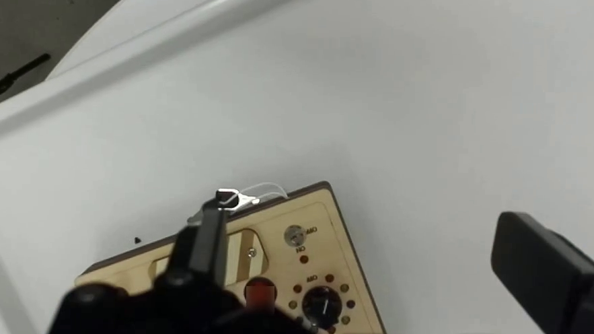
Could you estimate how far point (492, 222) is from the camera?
35.8cm

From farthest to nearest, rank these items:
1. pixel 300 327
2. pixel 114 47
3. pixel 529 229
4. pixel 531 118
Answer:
pixel 531 118, pixel 114 47, pixel 529 229, pixel 300 327

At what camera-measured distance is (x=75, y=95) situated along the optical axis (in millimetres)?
343

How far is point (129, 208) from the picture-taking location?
0.37 m

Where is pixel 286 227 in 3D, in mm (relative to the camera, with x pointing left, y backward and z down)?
(8, -334, 41)

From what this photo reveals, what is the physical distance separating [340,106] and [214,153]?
96mm

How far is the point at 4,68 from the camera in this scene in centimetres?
113.0

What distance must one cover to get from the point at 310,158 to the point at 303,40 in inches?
3.26

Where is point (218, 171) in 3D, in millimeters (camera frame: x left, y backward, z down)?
(58, -361, 3)

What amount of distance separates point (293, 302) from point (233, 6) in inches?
7.98

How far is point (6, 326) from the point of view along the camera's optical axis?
0.36m

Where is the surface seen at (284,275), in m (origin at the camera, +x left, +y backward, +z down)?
(0.009, -0.338, 0.074)

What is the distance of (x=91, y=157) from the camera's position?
36.4cm

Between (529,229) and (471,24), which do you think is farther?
(471,24)

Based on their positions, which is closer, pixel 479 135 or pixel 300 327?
pixel 300 327

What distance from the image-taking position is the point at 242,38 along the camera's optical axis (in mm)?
347

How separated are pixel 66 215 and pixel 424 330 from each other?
0.935 feet

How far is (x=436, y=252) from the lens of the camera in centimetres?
36.3

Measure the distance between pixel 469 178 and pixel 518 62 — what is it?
84 millimetres

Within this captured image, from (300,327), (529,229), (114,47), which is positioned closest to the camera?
(300,327)

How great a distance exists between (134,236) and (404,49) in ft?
0.79

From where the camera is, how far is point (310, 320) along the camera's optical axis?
33.3cm
